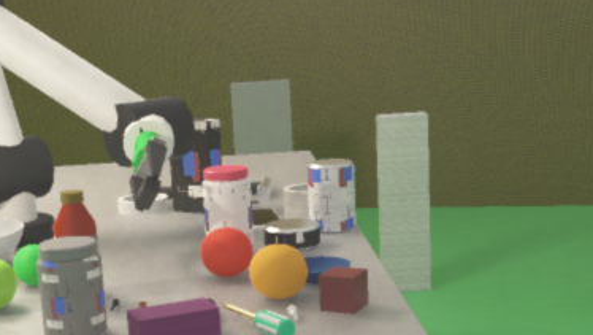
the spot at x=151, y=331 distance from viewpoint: 1.09 m
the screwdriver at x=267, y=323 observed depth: 1.10 m
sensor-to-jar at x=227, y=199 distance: 1.45 m
